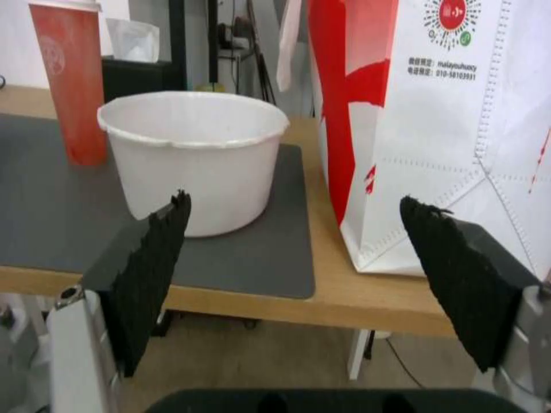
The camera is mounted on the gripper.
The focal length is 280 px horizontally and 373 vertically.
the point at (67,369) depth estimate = 6 cm
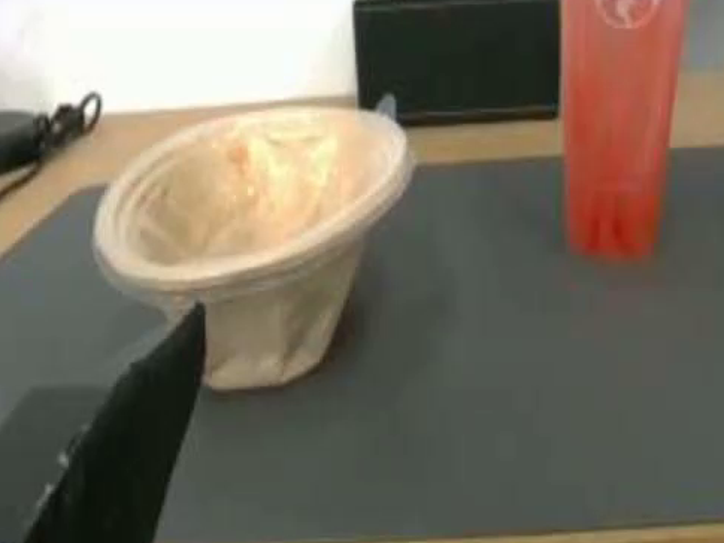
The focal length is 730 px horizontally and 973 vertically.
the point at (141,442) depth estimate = 11 cm
